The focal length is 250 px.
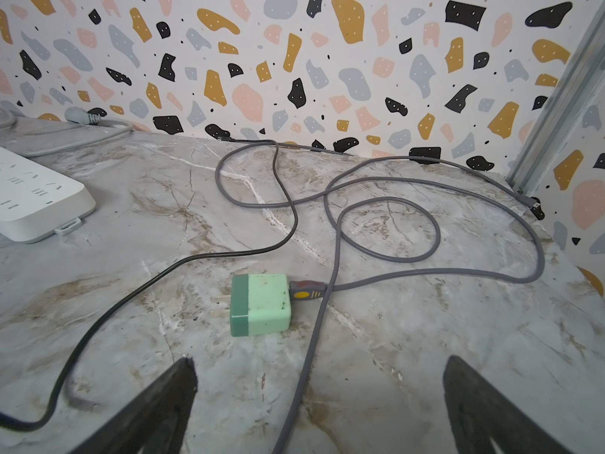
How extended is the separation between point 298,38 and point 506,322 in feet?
1.434

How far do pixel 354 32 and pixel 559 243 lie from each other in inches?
16.91

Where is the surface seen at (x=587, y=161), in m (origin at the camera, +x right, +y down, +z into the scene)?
(0.411, -0.088, 0.337)

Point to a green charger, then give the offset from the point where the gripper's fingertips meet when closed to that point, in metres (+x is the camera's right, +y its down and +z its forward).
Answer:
[261,304], offset (-0.037, 0.004, 0.098)

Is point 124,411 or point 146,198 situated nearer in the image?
point 124,411

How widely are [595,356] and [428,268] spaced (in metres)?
0.139

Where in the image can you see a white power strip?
(17, 192)

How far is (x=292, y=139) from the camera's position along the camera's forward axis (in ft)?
1.599

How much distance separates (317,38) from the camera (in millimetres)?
387

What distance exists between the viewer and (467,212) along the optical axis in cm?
32.9

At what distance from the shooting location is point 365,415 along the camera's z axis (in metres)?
0.166

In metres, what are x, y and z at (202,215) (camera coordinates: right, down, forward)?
(-0.119, -0.013, 0.316)

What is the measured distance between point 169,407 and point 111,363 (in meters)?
0.148

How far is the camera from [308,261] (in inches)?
10.39

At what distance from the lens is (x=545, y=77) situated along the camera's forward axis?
1.104 feet

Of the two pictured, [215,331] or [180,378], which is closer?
[180,378]

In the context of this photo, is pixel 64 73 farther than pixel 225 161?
Yes

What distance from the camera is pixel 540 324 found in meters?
0.211

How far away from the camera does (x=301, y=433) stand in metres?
0.159
